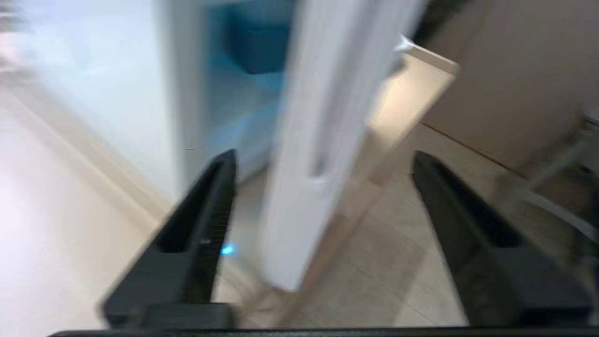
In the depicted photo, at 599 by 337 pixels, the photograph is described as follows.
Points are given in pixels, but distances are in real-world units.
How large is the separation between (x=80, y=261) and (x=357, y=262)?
1.179 m

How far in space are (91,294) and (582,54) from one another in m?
2.080

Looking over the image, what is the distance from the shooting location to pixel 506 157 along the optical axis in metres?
1.904

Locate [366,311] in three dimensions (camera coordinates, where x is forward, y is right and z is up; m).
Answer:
(1.205, 0.271, -0.555)

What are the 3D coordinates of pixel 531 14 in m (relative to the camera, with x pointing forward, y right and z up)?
(1.489, 1.155, 0.785)

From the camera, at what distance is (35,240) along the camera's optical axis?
0.322 meters

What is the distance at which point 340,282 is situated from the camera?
1263mm

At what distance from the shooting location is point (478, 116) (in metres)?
1.876

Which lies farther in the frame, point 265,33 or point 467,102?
point 467,102

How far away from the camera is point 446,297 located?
4.312 ft

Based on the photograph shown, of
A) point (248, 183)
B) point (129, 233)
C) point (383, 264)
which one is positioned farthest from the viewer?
point (383, 264)

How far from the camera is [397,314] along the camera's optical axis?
1223 mm

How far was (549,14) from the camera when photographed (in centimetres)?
145.1

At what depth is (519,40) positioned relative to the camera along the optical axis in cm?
157.2

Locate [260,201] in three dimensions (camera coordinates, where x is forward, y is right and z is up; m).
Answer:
(0.409, -0.052, -0.040)

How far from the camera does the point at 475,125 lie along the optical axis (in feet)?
6.297

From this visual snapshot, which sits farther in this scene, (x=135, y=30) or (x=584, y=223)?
(x=584, y=223)

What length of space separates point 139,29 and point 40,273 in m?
0.264

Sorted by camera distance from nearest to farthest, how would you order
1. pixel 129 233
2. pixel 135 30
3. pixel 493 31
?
1. pixel 135 30
2. pixel 129 233
3. pixel 493 31

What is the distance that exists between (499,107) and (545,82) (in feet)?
0.800

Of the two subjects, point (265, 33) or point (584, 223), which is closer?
point (265, 33)

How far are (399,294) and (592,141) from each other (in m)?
1.062

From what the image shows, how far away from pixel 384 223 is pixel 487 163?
3.266 ft
